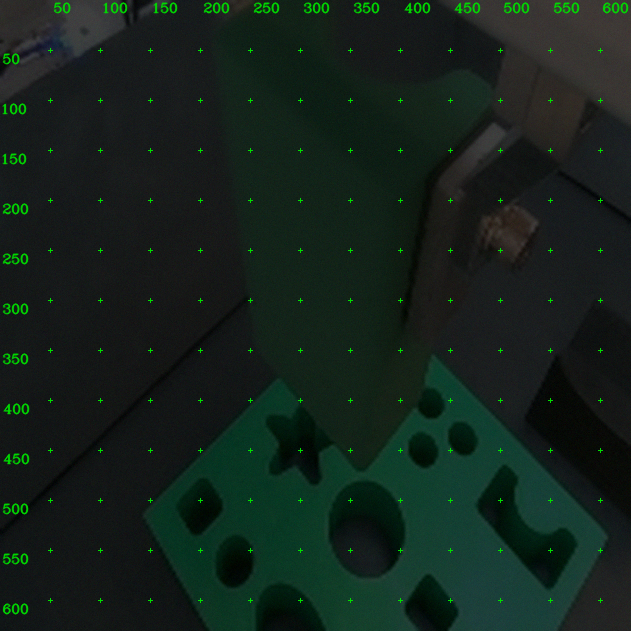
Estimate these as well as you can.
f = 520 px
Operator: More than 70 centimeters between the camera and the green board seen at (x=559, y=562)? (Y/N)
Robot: N
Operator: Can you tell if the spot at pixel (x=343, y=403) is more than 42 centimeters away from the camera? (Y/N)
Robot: N
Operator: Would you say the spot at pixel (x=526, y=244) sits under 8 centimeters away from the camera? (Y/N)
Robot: N
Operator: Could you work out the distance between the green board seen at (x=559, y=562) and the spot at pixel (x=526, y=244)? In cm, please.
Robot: 32.4 centimeters
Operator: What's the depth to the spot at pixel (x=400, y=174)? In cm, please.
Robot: 11.3 centimeters
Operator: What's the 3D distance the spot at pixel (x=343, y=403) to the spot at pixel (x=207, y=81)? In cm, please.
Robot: 30.5 centimeters
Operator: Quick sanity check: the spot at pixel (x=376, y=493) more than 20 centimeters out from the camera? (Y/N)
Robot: Y
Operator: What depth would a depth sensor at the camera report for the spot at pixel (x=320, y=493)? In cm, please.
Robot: 37.2 centimeters
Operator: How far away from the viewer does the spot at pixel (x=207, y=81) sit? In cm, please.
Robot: 41.5 centimeters
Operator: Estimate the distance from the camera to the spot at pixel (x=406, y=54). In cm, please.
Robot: 59.9 centimeters
